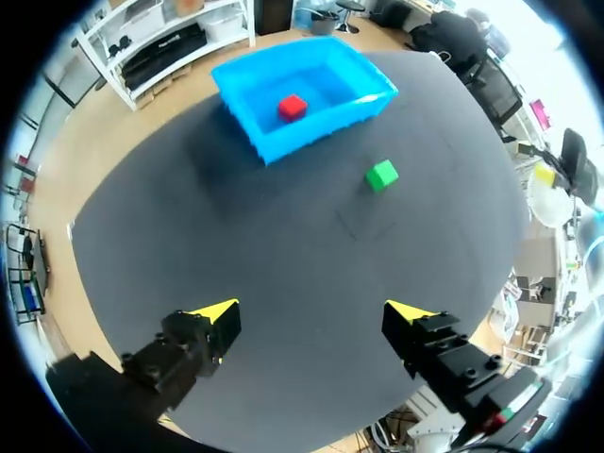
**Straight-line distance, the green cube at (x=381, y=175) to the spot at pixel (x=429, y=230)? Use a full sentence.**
From the green cube at (x=381, y=175) to the spot at pixel (x=429, y=230) it is 13 centimeters.

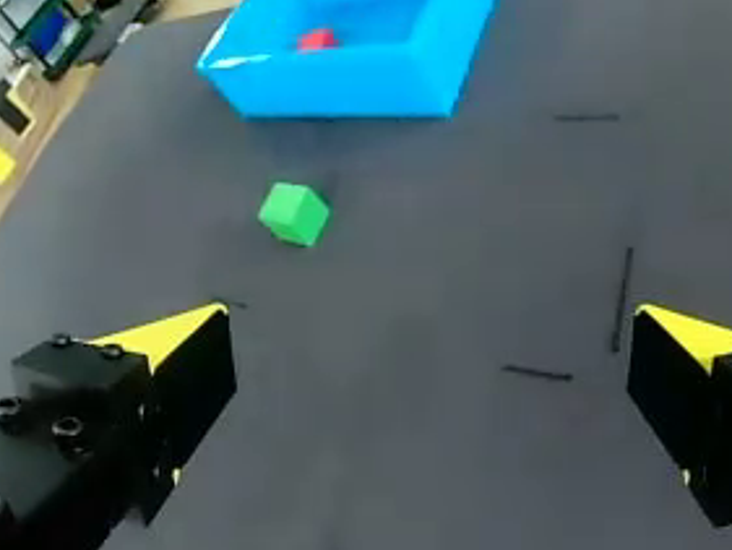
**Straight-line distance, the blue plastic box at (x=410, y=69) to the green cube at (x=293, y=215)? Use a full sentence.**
From the blue plastic box at (x=410, y=69) to the green cube at (x=293, y=215) it is 12 centimeters.

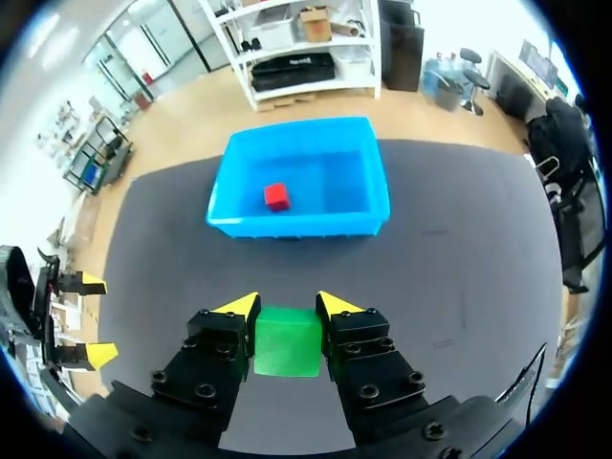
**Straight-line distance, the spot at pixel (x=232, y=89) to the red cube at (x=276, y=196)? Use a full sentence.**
From the spot at pixel (x=232, y=89) to the red cube at (x=276, y=196) it is 235 centimeters.

